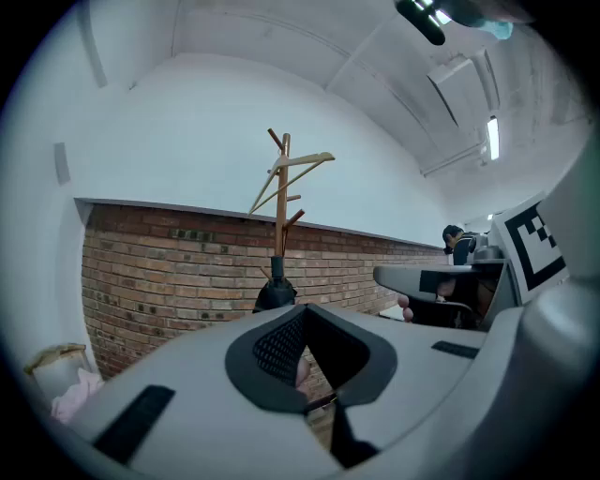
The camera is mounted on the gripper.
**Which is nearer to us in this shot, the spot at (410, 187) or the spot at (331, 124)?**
the spot at (331, 124)

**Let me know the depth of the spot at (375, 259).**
Looks like 1174 millimeters.

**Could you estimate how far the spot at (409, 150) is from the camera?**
I'd estimate 1871 millimeters.

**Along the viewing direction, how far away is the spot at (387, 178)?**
1294 millimeters from the camera.

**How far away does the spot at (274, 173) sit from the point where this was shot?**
Approximately 493 millimeters.

